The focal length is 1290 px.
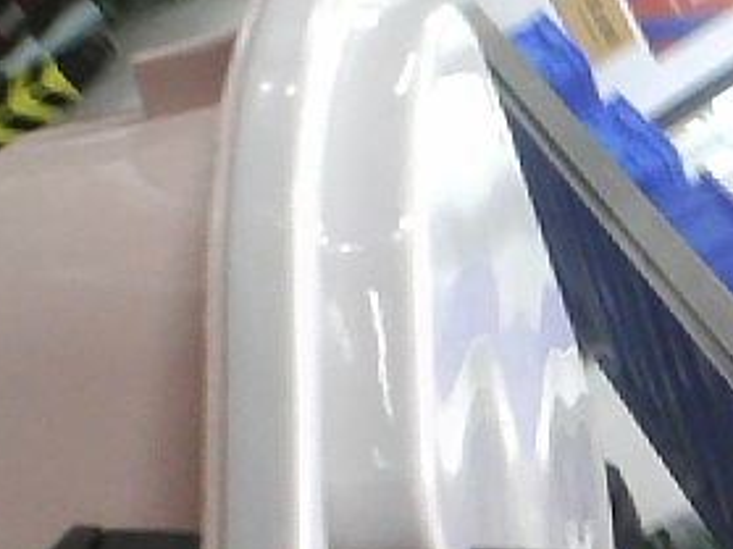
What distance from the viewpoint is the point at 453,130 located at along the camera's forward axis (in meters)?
0.182

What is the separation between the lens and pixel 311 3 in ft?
0.583

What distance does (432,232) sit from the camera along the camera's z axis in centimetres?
14.9

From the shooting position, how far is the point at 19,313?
0.167m

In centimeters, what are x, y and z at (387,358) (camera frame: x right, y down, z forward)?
(0.2, 0.8, 13.0)

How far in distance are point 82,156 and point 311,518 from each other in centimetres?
9.5

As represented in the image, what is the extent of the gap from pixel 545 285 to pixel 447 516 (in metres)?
0.133

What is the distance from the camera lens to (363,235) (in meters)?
0.144

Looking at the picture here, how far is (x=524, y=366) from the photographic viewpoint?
0.199m

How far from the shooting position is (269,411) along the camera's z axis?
12.2 cm

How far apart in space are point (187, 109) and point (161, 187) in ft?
0.089

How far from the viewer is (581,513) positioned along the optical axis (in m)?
0.221

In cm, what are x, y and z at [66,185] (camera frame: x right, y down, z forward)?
(-4.2, -1.3, 18.2)

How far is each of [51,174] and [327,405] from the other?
0.265 ft

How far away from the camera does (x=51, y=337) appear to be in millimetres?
164

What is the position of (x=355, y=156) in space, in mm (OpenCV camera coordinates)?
(-1, -14, 154)
